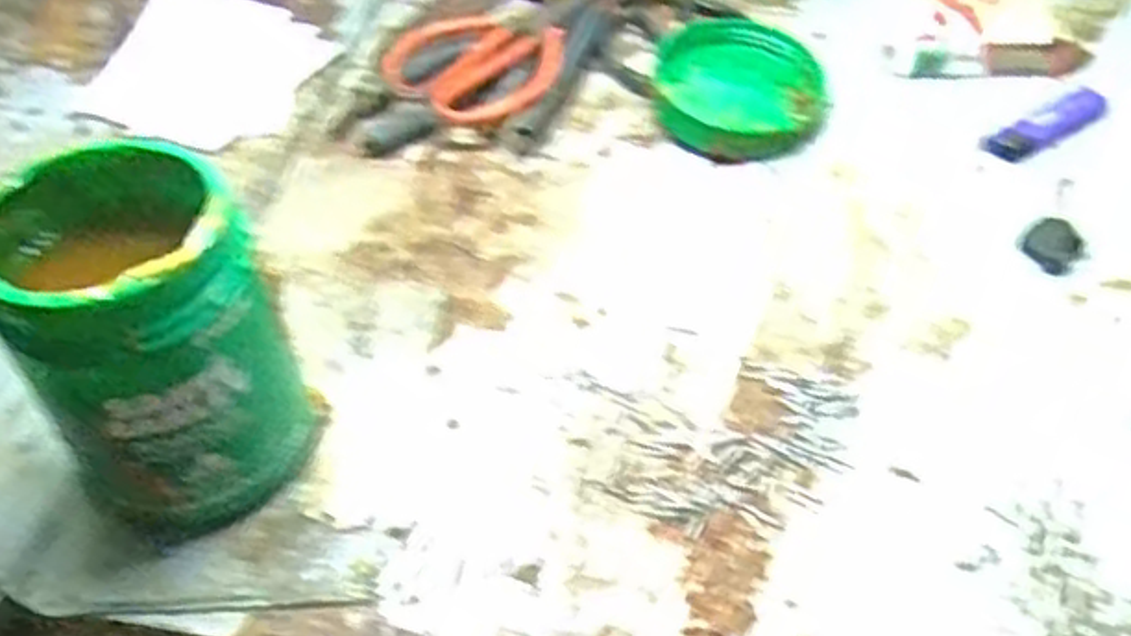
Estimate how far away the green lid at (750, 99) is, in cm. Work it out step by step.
Opposite edges: (652, 90), (828, 90)
Real span ≈ 9.8 cm
Apparent span = 828 - 652 = 176 px
Focal length ≈ 1090 px
Distance = focal length · real span / apparent span = 1090 · 9.8 / 176 = 60.7 cm
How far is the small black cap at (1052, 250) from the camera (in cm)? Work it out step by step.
Opposite edges: (1030, 225), (1073, 268)
Real span ≈ 2.9 cm
Apparent span = √((1073 - 1030)² + (268 - 225)²) = 61 px
Distance = focal length · real span / apparent span = 1090 · 2.9 / 61 = 51.8 cm
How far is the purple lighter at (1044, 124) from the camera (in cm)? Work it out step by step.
Opposite edges: (992, 155), (1103, 95)
Real span ≈ 6.7 cm
Apparent span = √((1103 - 992)² + (155 - 95)²) = 126 px
Distance = focal length · real span / apparent span = 1090 · 6.7 / 126 = 58.0 cm
